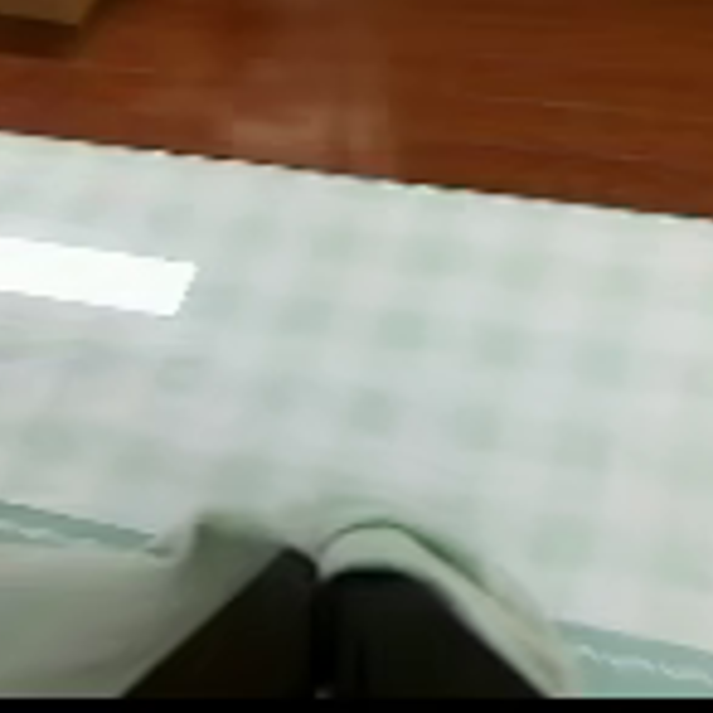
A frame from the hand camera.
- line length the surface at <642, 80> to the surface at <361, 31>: 46 centimetres
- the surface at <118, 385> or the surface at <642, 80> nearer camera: The surface at <118, 385>
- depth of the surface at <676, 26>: 174 centimetres
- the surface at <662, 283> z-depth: 87 centimetres
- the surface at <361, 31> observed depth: 183 centimetres
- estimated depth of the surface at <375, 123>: 169 centimetres
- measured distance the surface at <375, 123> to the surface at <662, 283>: 90 centimetres
